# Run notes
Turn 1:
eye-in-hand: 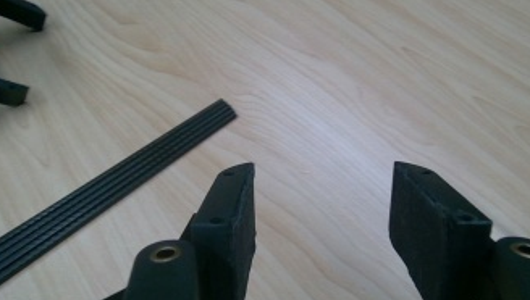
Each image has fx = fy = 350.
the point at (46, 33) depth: 14 in
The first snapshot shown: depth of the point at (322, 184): 10 in
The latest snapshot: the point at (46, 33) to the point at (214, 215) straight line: 15 in
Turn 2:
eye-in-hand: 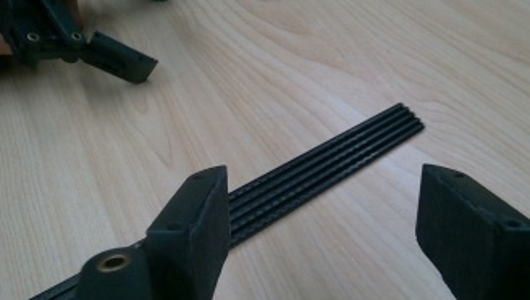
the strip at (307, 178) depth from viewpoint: 8 in
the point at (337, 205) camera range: 7 in
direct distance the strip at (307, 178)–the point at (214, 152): 2 in
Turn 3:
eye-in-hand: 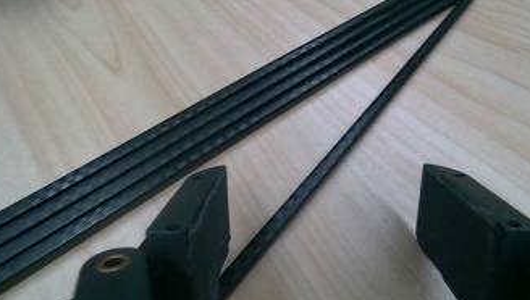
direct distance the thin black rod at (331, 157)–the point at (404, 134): 1 in
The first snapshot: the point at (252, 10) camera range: 14 in
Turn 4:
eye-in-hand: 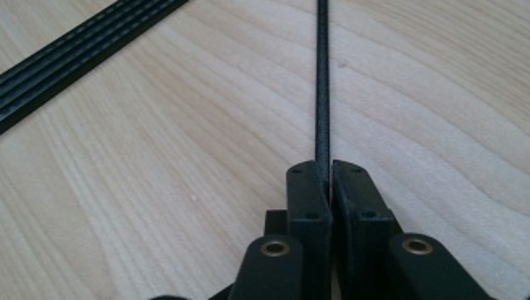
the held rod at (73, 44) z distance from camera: 6 in
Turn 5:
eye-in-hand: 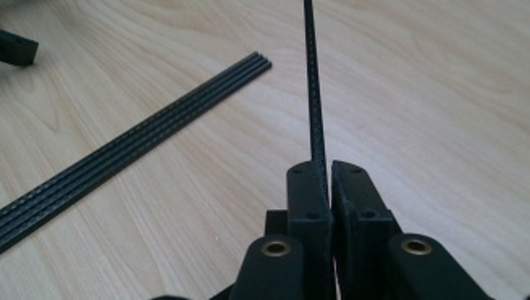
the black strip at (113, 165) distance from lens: 9 in
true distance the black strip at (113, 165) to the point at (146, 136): 1 in
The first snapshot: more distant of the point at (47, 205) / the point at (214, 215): The point at (47, 205)
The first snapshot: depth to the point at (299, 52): 13 in
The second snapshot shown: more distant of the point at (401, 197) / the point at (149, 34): The point at (149, 34)
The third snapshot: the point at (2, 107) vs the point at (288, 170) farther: The point at (2, 107)
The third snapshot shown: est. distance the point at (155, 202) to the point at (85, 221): 1 in
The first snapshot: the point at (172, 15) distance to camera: 14 in
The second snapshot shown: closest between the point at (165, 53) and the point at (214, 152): The point at (214, 152)
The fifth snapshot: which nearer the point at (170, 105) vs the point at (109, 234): The point at (109, 234)
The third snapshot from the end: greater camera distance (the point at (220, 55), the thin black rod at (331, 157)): The point at (220, 55)
